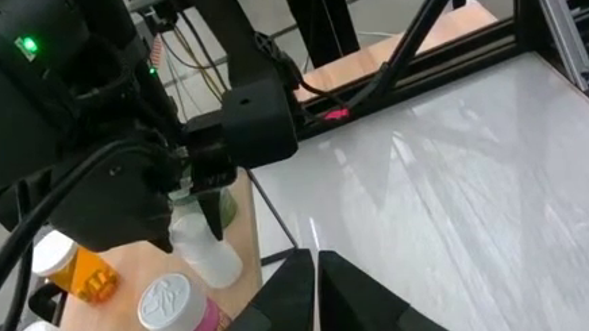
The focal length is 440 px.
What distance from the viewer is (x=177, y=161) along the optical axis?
22.3 cm

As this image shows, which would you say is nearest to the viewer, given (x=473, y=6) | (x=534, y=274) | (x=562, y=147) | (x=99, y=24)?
(x=99, y=24)

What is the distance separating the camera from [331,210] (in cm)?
55.4

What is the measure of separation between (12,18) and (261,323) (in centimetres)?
13.6

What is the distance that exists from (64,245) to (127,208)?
18.2 cm

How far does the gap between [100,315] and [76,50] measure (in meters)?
0.276

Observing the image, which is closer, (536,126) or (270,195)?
(536,126)

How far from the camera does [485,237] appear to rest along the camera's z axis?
45.6 cm

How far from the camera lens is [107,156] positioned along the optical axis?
0.193 metres

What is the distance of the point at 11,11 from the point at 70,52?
27mm

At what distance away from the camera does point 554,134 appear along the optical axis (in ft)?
1.686

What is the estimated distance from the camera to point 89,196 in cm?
20.1

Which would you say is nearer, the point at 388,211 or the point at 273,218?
the point at 388,211

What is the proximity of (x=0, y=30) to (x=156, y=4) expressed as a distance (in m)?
0.937

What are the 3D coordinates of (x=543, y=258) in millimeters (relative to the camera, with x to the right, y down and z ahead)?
(237, 89, 420)

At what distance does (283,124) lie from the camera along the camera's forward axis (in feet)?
0.801

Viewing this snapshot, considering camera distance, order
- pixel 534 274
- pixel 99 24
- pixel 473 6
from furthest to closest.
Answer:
pixel 473 6 → pixel 534 274 → pixel 99 24

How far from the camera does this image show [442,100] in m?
0.619

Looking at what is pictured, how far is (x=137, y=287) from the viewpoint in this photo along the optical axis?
377 mm

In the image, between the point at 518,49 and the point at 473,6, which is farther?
the point at 473,6

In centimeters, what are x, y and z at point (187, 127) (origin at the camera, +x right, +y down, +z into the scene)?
(-6.6, -2.3, 26.8)

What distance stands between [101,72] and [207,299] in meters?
0.147

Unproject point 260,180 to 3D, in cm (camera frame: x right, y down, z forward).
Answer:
(-5.1, 2.2, 64.1)
